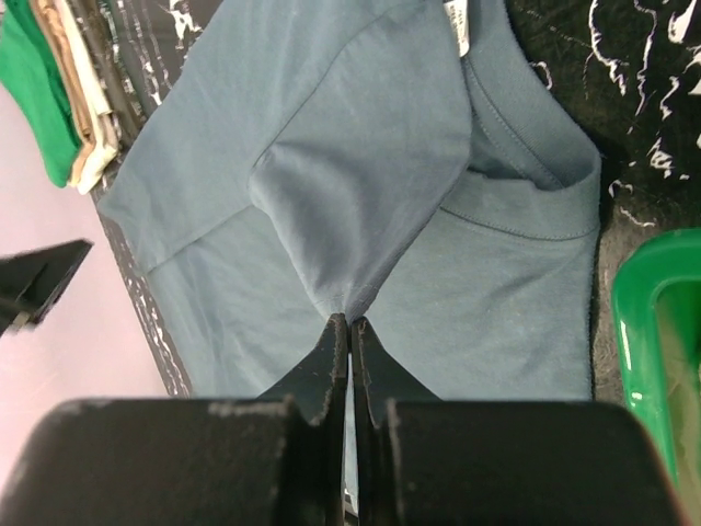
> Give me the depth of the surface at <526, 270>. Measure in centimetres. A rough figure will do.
around 21 centimetres
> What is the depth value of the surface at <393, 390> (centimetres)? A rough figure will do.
around 8 centimetres
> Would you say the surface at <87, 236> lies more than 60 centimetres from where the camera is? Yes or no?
yes
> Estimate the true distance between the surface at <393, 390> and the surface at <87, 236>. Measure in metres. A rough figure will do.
around 0.85 metres
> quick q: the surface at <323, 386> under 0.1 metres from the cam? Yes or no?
yes
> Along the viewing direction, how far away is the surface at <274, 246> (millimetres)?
around 365 millimetres
